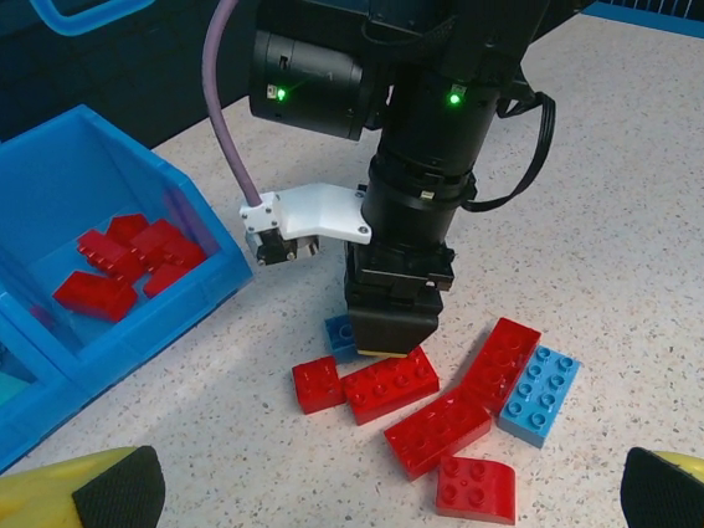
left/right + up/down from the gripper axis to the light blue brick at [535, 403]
The alignment correction needed for the light blue brick at [535, 403] in the gripper frame is 3.7 in right and 5.3 in down.
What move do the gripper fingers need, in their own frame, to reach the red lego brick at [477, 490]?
Move the gripper 2.0 in right, 6.2 in down and 5.4 in forward.
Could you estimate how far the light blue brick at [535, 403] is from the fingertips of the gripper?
I'd put it at 9.8 in.
